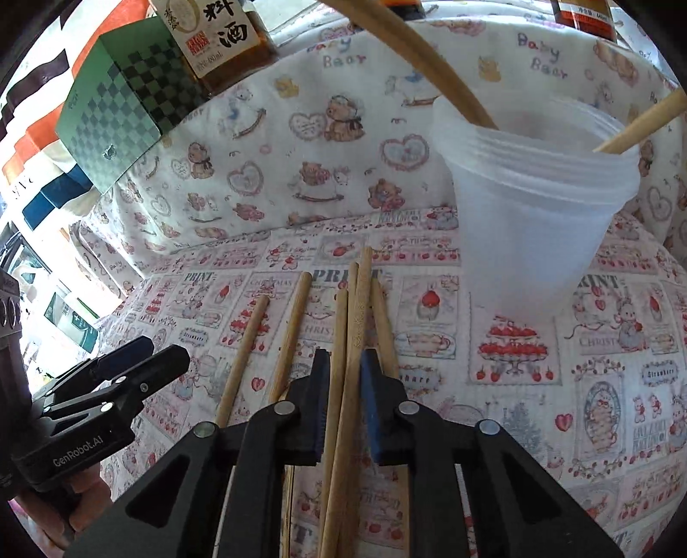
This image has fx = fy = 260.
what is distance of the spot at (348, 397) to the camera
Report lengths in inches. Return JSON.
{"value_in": 5}
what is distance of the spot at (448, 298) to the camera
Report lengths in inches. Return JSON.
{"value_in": 6}
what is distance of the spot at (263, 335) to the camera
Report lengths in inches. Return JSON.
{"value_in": 7}
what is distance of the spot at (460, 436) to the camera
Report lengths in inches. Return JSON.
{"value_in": 3}
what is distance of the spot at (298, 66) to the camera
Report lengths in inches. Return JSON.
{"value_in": 5}
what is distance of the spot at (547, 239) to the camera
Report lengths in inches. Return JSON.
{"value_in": 3}
